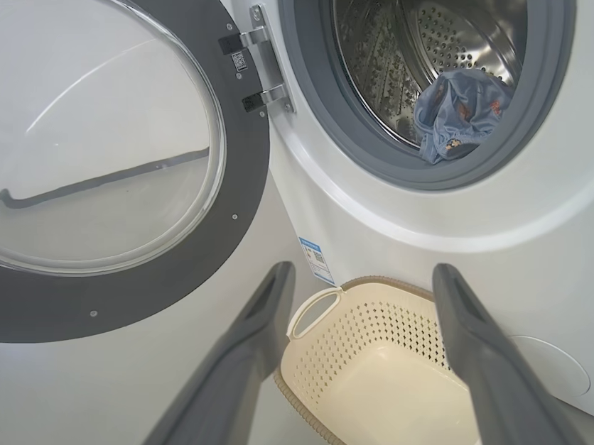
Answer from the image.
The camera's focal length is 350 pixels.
In this image, the depth of the surface at <568, 400> is roughly 15.1 inches.
Relative to the camera, the basket located at <369, 337> sits at a depth of 23.1 inches.
In camera coordinates, the surface at <376, 375> has a depth of 21.8 inches.
The range from the camera to the surface at <328, 302> is 21.4 inches.
Comparing the surface at <497, 277> and the surface at <506, 28>, the smaller distance from the camera belongs to the surface at <497, 277>.
In this photo, of the surface at <472, 16> and the surface at <479, 263>, the more distant one is the surface at <472, 16>.
The surface at <479, 263> lies at a distance from the surface at <506, 28> of about 16.9 inches.
